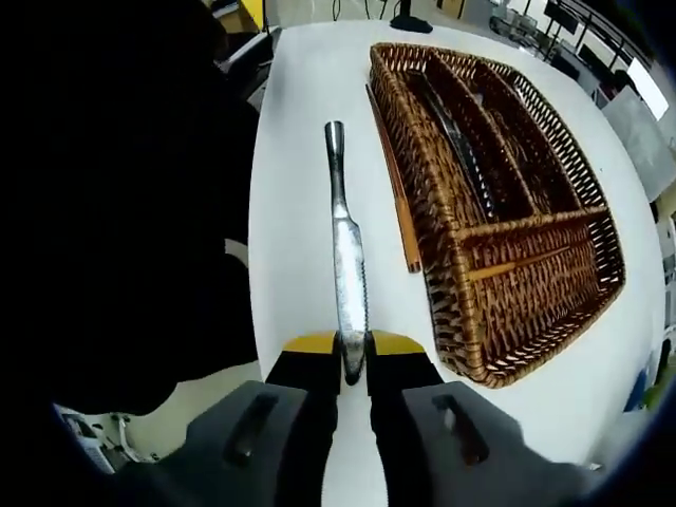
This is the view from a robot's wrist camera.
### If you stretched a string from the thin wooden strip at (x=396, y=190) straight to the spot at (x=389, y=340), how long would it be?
12.1 centimeters.

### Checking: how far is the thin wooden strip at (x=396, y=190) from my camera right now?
17.6 centimeters.

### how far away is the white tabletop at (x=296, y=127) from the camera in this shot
21.0 centimeters.

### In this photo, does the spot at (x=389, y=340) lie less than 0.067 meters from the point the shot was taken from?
No.

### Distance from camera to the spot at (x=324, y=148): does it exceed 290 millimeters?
No.

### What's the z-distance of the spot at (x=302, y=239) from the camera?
16.6 centimeters.

